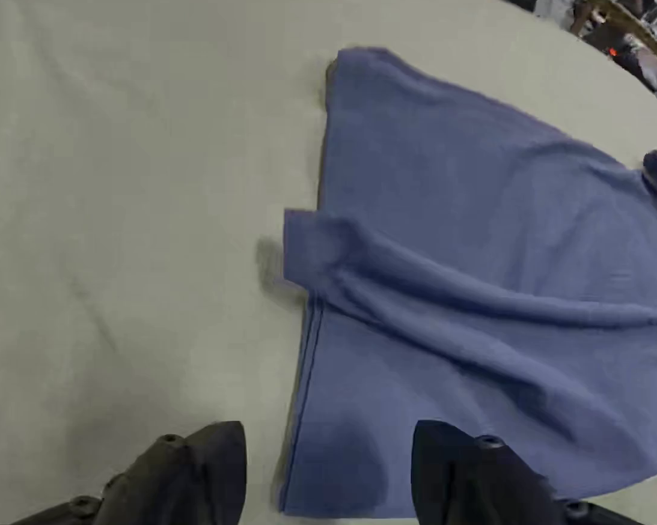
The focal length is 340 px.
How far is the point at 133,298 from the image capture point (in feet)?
0.47

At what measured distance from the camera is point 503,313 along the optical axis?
7.09 inches

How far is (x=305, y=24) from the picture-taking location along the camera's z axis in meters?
0.29

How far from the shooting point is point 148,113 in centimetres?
19.3

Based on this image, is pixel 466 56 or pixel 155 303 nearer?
pixel 155 303

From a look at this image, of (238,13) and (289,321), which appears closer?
(289,321)

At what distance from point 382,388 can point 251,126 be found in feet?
0.57

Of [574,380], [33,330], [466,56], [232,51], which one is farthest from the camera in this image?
[466,56]

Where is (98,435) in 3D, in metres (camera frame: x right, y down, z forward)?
(-0.100, 0.075, 0.114)

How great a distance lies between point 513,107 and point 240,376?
0.33 meters

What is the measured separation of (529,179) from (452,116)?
3.16 inches

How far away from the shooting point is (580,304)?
191 mm

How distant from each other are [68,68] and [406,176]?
0.29 meters

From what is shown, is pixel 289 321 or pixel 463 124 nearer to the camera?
pixel 289 321

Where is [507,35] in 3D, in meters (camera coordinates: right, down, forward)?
(0.289, -0.370, 0.429)

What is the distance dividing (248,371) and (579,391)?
19.6cm

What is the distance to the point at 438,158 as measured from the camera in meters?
0.23

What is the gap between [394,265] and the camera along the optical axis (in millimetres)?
171

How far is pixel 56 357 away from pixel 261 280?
0.11 meters

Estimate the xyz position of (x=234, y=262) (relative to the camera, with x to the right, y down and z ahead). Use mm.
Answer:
(-46, 0, 163)

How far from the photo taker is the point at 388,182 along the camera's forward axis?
20.6cm

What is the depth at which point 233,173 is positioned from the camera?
185mm

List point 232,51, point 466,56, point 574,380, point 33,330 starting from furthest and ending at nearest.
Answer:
point 466,56
point 232,51
point 574,380
point 33,330
